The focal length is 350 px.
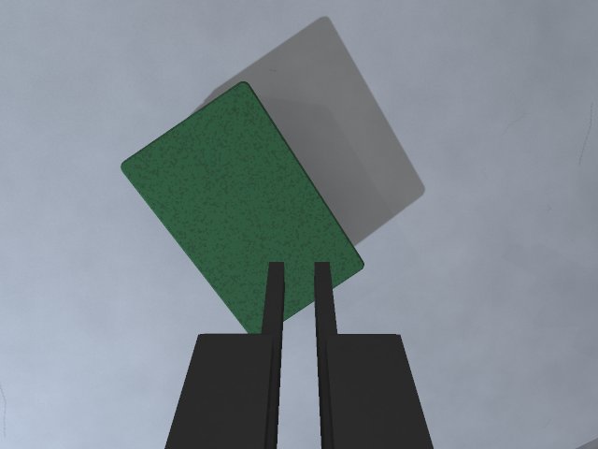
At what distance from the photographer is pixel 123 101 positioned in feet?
0.588

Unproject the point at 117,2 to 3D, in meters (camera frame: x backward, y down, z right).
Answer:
(-0.171, -0.107, -0.088)

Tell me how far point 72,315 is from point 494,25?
0.281 metres

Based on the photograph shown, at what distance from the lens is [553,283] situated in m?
0.225

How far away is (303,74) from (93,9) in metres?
0.105

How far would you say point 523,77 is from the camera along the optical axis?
0.198 m

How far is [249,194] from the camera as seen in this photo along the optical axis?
0.162 m

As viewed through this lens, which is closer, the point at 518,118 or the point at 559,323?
the point at 518,118

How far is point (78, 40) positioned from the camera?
172 mm

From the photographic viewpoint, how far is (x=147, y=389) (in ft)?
0.691

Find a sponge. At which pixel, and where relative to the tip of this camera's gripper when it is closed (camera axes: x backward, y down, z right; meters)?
(241, 205), offset (-0.067, -0.022, -0.026)

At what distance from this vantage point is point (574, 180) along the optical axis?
21.3 centimetres

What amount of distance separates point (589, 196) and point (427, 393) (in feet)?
0.519

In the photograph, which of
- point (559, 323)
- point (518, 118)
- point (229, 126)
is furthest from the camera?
point (559, 323)

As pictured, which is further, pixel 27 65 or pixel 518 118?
pixel 518 118

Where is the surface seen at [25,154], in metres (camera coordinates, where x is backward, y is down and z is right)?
(-0.179, -0.035, -0.138)

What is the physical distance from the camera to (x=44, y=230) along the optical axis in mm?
187

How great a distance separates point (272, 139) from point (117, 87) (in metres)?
0.087
